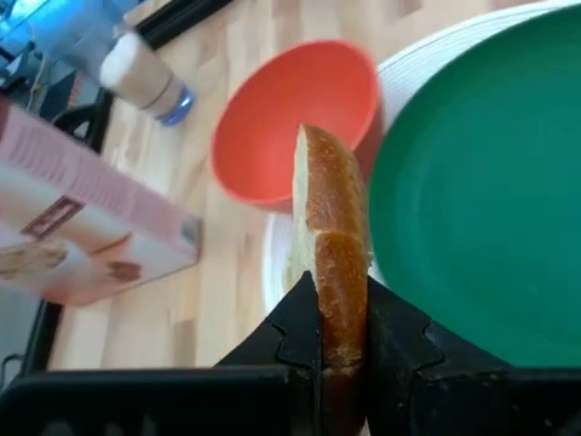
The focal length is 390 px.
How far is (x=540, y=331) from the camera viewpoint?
0.695ft

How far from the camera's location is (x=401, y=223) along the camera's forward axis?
27.4 centimetres

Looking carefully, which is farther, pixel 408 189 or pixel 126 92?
pixel 126 92

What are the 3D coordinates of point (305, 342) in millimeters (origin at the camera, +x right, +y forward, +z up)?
(3, 66, -21)

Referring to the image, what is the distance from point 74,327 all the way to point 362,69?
0.423 meters

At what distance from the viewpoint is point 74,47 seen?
17.24 inches

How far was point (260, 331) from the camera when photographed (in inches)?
2.78

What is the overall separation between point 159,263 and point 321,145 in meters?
0.319

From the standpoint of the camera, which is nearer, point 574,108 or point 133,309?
point 574,108

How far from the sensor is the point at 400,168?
287 millimetres

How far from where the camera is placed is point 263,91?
1.155ft

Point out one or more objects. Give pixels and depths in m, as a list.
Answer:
- bagel (331, 260): 0.086 m

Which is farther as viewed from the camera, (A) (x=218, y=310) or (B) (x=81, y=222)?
(A) (x=218, y=310)

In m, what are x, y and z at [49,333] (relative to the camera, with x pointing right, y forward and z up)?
(-0.288, 0.469, -0.138)

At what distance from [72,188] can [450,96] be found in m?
0.289

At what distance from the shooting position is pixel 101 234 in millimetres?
336

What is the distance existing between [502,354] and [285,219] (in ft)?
0.674

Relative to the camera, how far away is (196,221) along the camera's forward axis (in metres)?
0.412
